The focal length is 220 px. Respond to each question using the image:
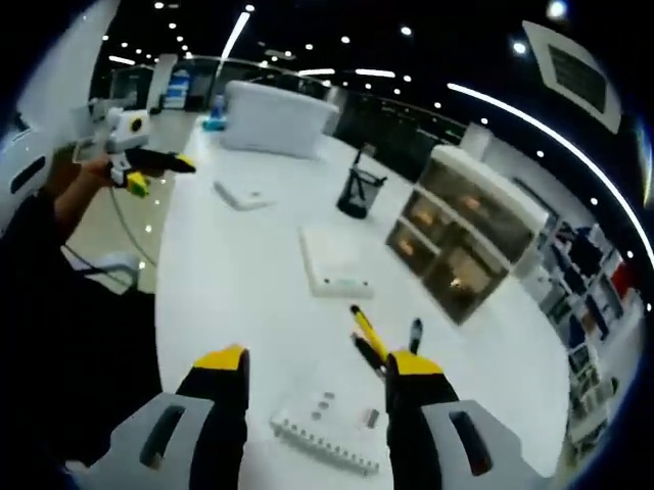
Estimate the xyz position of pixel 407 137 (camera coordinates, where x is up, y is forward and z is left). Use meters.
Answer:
(2.799, 4.435, -2.094)

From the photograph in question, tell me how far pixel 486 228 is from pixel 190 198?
1.642 ft

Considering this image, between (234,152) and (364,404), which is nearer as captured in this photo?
(364,404)

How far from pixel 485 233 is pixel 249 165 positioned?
1.923 ft

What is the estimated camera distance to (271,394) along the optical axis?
159 millimetres

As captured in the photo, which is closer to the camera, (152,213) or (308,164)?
(308,164)

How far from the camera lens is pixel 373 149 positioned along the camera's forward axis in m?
5.040

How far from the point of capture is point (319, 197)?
1.715ft

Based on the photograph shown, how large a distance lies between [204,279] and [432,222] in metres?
0.352

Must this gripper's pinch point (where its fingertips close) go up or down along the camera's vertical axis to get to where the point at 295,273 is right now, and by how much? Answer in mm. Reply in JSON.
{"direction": "up", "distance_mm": 27}

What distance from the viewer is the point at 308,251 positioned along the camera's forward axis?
0.310 metres

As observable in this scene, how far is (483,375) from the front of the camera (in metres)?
0.231

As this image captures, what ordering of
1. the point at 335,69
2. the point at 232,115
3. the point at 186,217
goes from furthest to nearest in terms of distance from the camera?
the point at 335,69 → the point at 232,115 → the point at 186,217

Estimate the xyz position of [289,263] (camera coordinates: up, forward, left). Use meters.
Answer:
(-0.016, 0.302, 0.044)

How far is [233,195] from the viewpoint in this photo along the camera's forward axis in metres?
0.371

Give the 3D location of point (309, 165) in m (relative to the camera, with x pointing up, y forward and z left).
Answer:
(0.310, 0.733, 0.042)

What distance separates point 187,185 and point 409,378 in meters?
0.479

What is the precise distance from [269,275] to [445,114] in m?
5.599

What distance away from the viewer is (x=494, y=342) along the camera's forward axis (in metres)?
0.299

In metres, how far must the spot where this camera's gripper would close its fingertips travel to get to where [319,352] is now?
0.096

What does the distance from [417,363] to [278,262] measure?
0.237m

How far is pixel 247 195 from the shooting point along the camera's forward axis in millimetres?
388

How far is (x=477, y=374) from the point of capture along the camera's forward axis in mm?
231

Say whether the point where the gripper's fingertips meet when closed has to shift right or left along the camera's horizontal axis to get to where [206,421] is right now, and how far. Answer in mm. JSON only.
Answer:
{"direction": "left", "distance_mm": 47}

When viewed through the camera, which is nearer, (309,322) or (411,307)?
(309,322)

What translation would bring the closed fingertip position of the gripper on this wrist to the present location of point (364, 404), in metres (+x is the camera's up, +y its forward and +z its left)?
(-0.089, 0.037, -0.030)

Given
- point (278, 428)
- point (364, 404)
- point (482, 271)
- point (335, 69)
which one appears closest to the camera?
point (278, 428)
